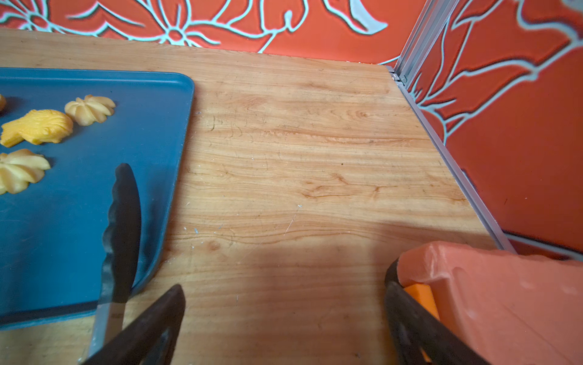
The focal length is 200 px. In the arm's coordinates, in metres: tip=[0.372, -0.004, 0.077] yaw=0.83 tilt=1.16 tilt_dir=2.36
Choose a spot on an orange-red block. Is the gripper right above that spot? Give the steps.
Orange-red block: at (505, 300)
Going straight down, the gripper lands at: (276, 317)
Offset right in the picture ≈ 0.123 m
Offset up in the picture ≈ 0.002 m
Picture right, in the arm's axes = (cos(yaw), sin(yaw)) = (cos(0.83), sin(0.83)) = (0.675, 0.738)
Picture up, in the arm's axes = (-sin(yaw), cos(yaw)) = (-0.738, 0.675)
Move = offset right × picture right + offset up × picture up = 0.123 × (0.675, 0.738) + 0.002 × (-0.738, 0.675) = (0.082, 0.092) m
Goal = tip + move = (0.372, -0.004) + (0.082, 0.092) = (0.454, 0.088) m
Length of the move = √(0.082² + 0.092²) = 0.123 m
Lined up (within 0.02 m)? 0.123 ≥ 0.02, so no
